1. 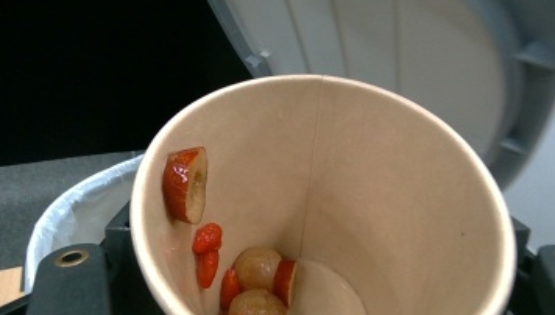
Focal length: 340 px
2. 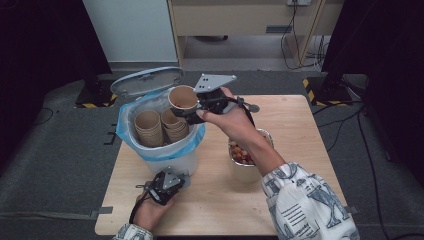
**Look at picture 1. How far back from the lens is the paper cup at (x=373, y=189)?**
Roughly 11.6 cm

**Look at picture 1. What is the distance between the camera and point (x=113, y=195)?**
Roughly 22.4 cm

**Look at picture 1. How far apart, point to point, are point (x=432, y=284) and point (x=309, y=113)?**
Roughly 6.0 cm

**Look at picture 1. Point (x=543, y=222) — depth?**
Roughly 129.9 cm

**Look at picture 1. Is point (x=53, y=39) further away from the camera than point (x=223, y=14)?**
Yes

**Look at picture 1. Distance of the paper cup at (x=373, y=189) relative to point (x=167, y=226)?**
Roughly 7.0 cm

